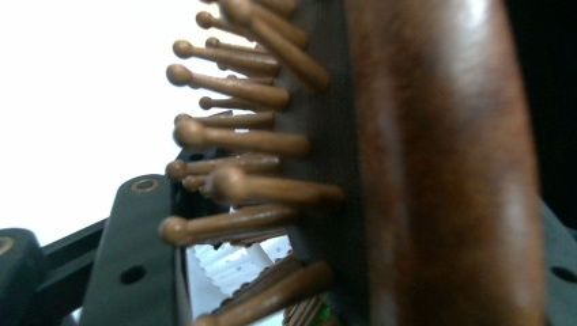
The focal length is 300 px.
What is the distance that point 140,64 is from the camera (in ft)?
0.772

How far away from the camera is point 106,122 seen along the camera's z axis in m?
0.199

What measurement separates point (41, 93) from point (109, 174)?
2.67 inches

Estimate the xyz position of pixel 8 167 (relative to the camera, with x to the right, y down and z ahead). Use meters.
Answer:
(-0.152, 0.002, 0.159)

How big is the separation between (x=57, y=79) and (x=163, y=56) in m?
0.082

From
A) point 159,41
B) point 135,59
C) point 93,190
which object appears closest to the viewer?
point 93,190

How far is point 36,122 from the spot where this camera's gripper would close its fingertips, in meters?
0.172

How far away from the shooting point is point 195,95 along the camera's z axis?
0.250 metres

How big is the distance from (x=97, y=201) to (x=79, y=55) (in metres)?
0.114

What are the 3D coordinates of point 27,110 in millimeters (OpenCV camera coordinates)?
(-157, -32, 176)

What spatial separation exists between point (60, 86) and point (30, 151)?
0.051 metres

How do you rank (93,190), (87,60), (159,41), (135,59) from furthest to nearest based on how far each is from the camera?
(159,41) > (135,59) > (87,60) > (93,190)

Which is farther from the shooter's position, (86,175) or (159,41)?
(159,41)

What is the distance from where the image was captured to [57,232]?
0.519ft

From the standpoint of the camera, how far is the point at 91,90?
20.4 centimetres

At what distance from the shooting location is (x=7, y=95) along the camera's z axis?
0.572 ft

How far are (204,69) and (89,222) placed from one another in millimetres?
170

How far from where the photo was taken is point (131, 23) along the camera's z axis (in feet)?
0.880

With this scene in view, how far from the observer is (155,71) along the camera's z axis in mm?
240

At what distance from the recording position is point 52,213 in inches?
6.31

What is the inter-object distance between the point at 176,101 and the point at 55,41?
0.324 ft

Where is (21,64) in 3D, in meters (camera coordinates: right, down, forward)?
(-0.170, -0.063, 0.187)

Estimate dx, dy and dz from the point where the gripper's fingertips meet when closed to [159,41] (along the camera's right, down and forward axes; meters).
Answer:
(-0.121, -0.106, 0.158)

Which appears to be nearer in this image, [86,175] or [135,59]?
[86,175]

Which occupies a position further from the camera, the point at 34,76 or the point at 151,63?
the point at 151,63

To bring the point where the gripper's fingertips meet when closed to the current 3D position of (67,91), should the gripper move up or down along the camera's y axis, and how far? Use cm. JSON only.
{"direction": "up", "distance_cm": 4.3}
